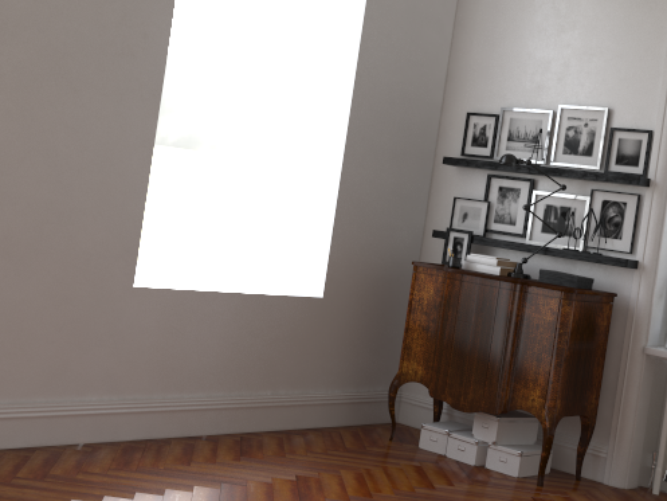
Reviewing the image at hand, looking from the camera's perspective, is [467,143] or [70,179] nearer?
[70,179]

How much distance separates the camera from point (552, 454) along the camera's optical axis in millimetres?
7707

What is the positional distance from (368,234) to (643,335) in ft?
6.39

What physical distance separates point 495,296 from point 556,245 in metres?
0.75

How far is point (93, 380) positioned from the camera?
6580 mm

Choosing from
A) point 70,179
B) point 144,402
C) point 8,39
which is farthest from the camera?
point 144,402

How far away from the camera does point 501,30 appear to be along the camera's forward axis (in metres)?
8.38

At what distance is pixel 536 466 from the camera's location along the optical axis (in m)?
7.57

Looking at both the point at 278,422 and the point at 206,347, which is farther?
the point at 278,422

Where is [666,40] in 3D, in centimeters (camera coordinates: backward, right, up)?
(-757, 212, 133)

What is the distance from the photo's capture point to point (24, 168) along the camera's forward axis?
605 cm

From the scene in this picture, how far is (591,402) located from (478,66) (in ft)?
8.26

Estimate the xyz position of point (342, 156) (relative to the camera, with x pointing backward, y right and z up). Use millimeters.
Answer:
(-7913, 62, 627)

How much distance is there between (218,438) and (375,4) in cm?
303

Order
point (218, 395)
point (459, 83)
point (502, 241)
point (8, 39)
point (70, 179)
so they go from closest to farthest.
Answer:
point (8, 39), point (70, 179), point (218, 395), point (502, 241), point (459, 83)

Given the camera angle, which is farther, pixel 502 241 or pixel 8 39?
pixel 502 241

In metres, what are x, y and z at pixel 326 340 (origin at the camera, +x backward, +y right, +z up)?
(-8.04, -0.05, -0.60)

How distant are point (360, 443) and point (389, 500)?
1.40m

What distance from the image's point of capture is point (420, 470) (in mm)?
7190

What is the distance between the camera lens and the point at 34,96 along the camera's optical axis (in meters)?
6.03

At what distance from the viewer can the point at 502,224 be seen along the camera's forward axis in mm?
8228

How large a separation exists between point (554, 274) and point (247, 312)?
196 centimetres

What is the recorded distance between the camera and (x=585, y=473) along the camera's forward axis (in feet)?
25.4
